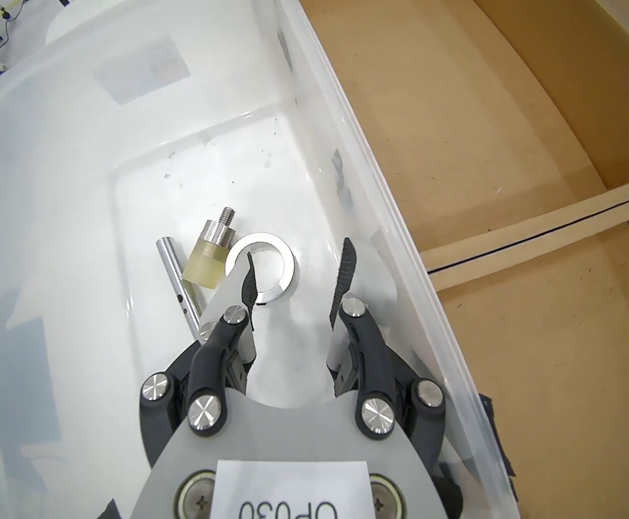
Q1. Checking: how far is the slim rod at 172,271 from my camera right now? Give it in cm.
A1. 18.3 cm

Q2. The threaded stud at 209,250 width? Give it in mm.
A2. 23 mm

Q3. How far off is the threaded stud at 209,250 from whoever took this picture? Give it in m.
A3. 0.167 m

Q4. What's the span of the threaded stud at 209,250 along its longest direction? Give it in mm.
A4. 60 mm

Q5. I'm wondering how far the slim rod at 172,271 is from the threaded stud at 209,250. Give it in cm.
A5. 4.0 cm

